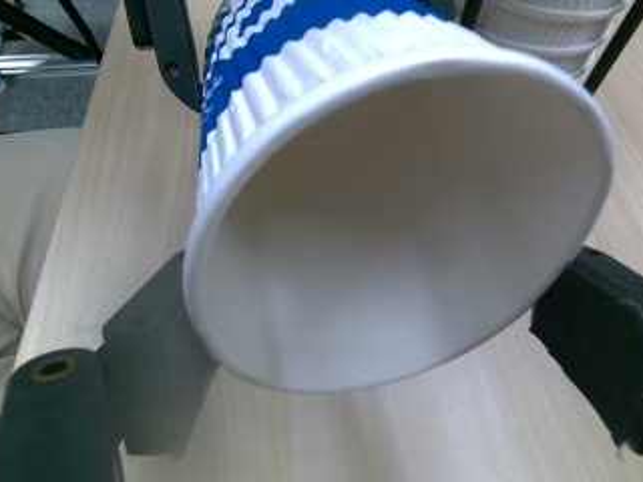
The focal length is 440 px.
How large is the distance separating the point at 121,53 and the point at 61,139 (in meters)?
0.111

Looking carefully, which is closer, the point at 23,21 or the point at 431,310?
the point at 431,310

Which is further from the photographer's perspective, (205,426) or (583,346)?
(205,426)

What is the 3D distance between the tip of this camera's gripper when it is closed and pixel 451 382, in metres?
0.090

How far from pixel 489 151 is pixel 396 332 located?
0.042 metres

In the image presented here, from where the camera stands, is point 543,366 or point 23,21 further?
point 23,21

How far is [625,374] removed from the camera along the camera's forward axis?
0.236 ft

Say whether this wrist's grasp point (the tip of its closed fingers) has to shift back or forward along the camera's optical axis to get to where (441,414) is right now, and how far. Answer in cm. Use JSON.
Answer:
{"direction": "forward", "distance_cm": 5.7}

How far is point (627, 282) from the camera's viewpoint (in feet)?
0.250

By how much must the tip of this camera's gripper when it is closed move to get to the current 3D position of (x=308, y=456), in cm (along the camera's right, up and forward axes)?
(-1.9, -7.3, 4.9)

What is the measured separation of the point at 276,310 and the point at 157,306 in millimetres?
24

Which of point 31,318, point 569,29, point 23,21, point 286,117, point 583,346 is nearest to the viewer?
point 286,117

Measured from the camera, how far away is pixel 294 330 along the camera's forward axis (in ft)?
0.294

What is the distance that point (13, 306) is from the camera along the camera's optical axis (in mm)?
298

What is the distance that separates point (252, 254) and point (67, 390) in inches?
1.58

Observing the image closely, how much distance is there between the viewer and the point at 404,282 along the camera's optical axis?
98 millimetres

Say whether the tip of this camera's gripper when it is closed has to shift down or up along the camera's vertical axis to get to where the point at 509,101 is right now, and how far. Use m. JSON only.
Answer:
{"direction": "up", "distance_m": 0.029}

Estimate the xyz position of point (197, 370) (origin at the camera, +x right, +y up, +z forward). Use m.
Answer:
(-0.022, -0.023, 0.078)

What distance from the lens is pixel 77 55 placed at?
1.287m

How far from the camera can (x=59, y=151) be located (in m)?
0.343

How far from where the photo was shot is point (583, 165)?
0.230 ft

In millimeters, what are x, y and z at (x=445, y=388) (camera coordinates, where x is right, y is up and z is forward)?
(50, -60, 174)

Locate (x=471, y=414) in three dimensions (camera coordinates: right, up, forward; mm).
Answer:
(59, -68, 169)

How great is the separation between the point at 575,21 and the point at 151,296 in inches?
7.06

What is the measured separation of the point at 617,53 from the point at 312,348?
0.194 meters

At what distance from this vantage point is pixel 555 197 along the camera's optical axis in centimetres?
7.8

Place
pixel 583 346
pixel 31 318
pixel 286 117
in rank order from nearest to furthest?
pixel 286 117
pixel 583 346
pixel 31 318
